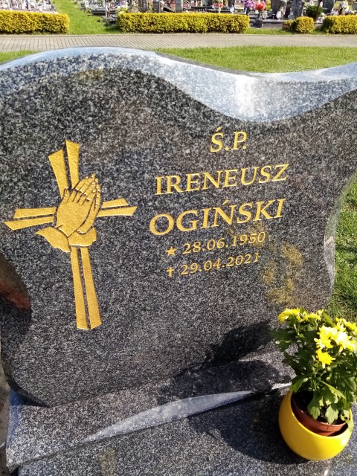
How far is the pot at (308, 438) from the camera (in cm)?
86.9
